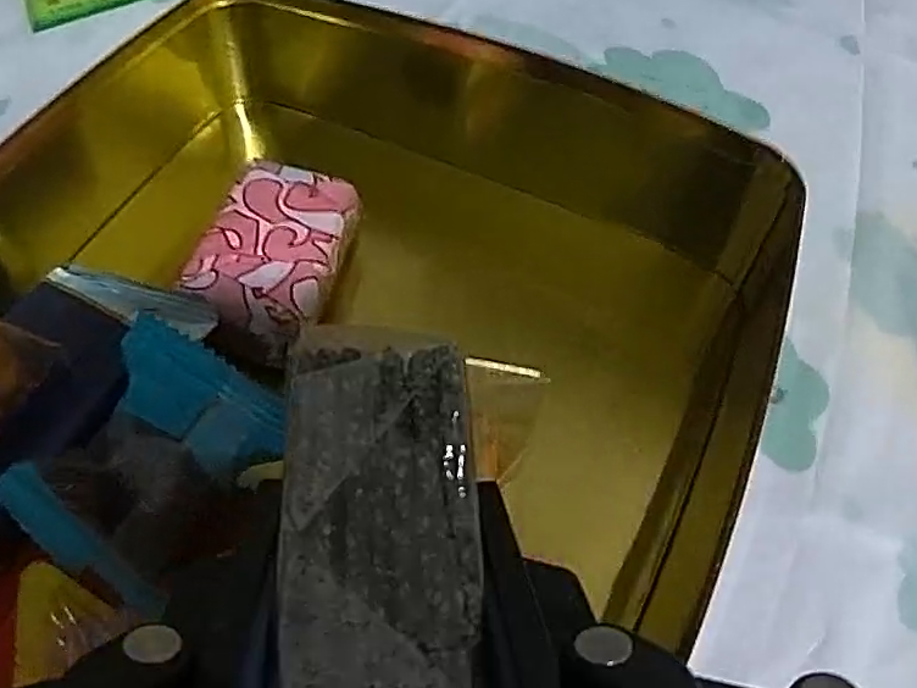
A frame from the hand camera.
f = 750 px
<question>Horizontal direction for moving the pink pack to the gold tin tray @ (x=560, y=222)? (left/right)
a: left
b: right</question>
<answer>b</answer>
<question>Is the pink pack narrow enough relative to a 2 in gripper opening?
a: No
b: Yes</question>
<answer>b</answer>
